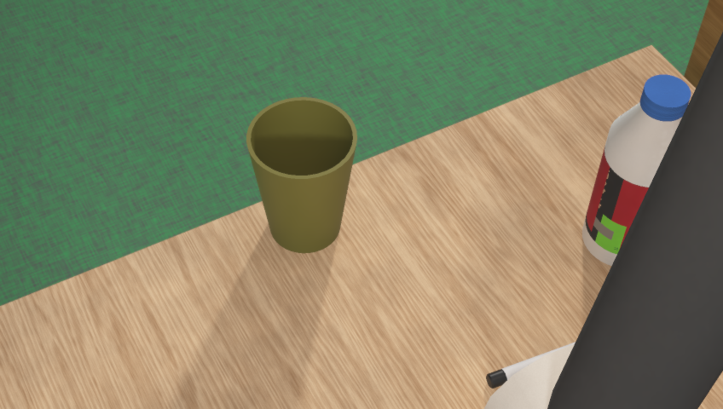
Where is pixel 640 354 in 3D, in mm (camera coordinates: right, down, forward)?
(126, 68, 512)

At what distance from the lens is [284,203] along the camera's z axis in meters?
0.78

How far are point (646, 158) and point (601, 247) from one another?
102 millimetres

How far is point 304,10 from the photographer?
2254 millimetres

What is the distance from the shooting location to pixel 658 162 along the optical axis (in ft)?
2.44

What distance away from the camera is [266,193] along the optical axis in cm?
78.7

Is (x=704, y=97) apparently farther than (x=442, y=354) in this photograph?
No

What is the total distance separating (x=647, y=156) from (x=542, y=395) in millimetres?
208

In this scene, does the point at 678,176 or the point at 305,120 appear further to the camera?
the point at 305,120

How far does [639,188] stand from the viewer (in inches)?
30.02

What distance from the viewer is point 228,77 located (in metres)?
2.13

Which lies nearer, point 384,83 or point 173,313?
point 173,313

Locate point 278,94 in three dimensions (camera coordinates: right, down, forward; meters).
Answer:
(-0.155, -0.206, 2.106)

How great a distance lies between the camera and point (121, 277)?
82.0cm

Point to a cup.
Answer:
(303, 151)

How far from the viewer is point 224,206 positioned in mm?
1935

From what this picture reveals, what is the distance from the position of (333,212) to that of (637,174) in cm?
21.2
